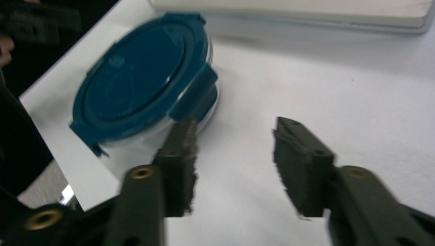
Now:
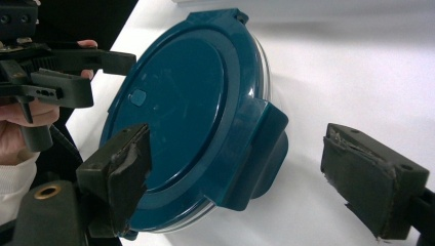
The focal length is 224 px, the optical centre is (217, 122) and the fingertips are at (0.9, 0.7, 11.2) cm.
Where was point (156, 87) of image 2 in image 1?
[133, 55]
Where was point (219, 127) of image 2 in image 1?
[176, 75]
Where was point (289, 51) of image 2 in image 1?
[232, 54]
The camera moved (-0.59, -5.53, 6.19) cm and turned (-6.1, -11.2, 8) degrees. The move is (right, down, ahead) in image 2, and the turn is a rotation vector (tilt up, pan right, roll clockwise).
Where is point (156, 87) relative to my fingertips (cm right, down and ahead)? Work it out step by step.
Match in image 1: (133, 55)
Lens distortion: small
Corrected for the turn = (133, 55) rotated by (6.1, 11.2, -8) degrees = (168, 42)
Parallax in y = 42 - 87 = -45 px
Pixels from centre = 42 - 122 = -80 px
Depth = (focal length * move down - pixels from centre * move ahead) / parallax = (224 * (-5.53) - (-80) * 6.19) / (-45) = (-1238.72 - (-495.2)) / (-45) = -743.52 / (-45) = 16.5 cm
Right of the camera = (x - centre x) * depth / focal length = (156 - 217) * 16.5 / 224 = -4.5 cm
Down from the camera = (y - centre y) * depth / focal length = (87 - 122) * 16.5 / 224 = -2.6 cm
Offset = (right, down, depth) - fingertips = (-4.5, -2.6, 16.5) - (0.9, 0.7, 11.2) = (-5.4, -3.3, 5.3) cm
Would closing now pinch that exact spot? no
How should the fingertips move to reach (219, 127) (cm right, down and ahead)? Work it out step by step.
Match in image 1: (176, 75)
Lens distortion: small
Corrected for the turn = (176, 75) rotated by (6.1, 11.2, -8) degrees = (212, 54)
Parallax in y = 54 - 127 = -73 px
Pixels from centre = 54 - 122 = -68 px
Depth = (focal length * move down - pixels from centre * move ahead) / parallax = (224 * (-5.53) - (-68) * 6.19) / (-73) = (-1238.72 - (-420.92)) / (-73) = -817.8 / (-73) = 11.2 cm
Right of the camera = (x - centre x) * depth / focal length = (219 - 217) * 11.2 / 224 = 0.1 cm
Down from the camera = (y - centre y) * depth / focal length = (127 - 122) * 11.2 / 224 = 0.2 cm
Offset = (right, down, depth) - fingertips = (0.1, 0.2, 11.2) - (0.9, 0.7, 11.2) = (-0.8, -0.5, 0.0) cm
Would closing now pinch that exact spot? yes
